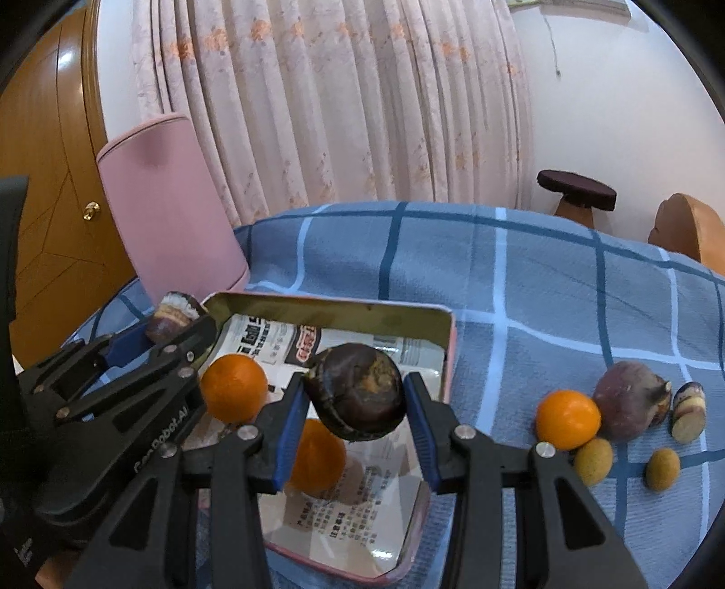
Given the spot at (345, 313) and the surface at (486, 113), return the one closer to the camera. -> the spot at (345, 313)
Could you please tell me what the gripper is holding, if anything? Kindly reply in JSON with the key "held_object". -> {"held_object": "a dark, round, brownish-purple item that looks like a fruit or vegetable"}
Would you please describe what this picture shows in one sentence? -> A black gripper works above a paper-lined container on a bed or table covered in blue checked cloth, with several fruit- or vegetable-like items around and curtains in the background.
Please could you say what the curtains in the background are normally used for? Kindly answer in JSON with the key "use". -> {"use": "covering a window to block light and give privacy"}
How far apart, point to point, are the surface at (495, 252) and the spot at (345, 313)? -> roughly 14.7 cm
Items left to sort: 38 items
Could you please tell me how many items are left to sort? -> 38 items
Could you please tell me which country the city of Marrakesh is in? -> Marrakesh is in Morocco.
